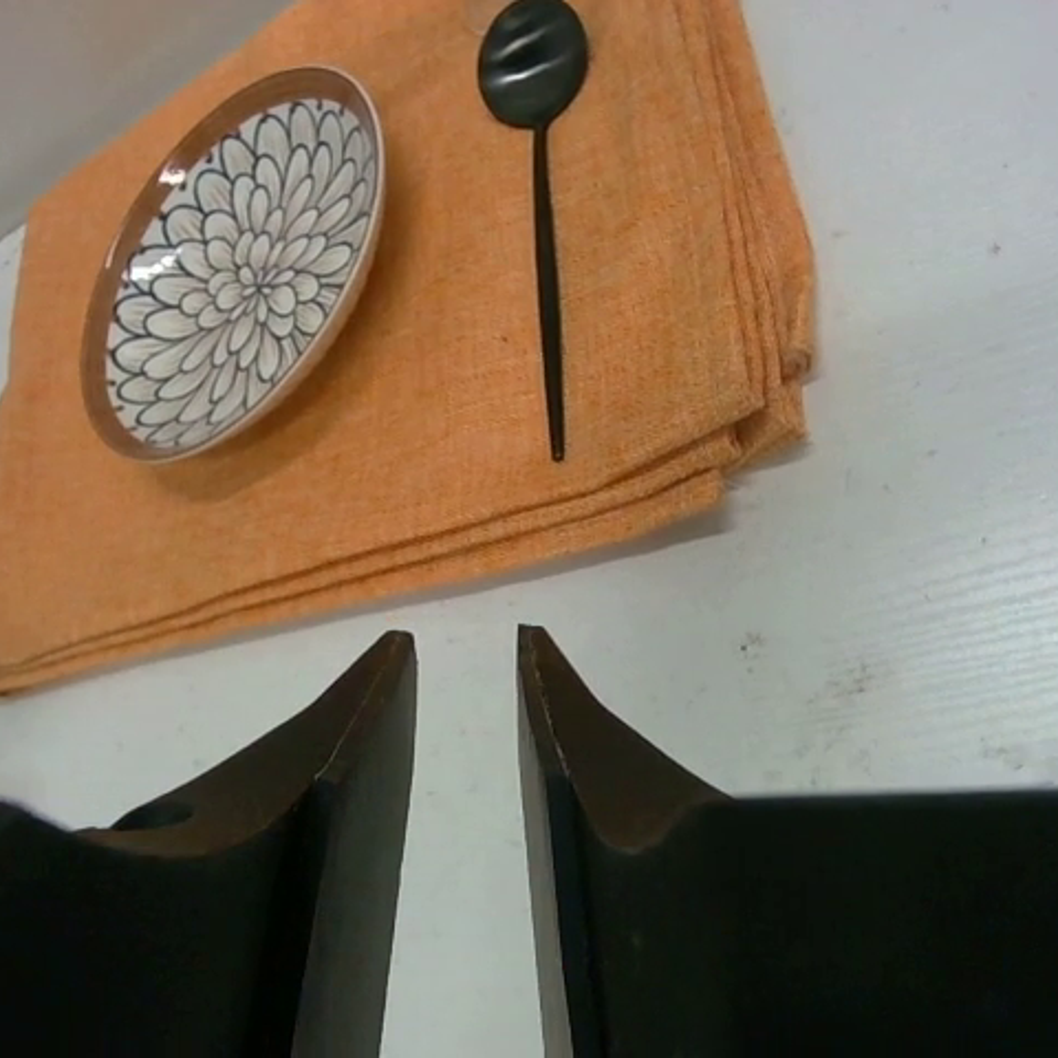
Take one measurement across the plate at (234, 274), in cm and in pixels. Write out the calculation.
Real size ≈ 19.9 cm
Edges: (141, 458), (334, 72)
Size in pixels = √((334 − 141)² + (458 − 72)²) = 432 px
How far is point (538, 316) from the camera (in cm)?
32.2
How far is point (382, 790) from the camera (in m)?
0.115
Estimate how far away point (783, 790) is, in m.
0.241
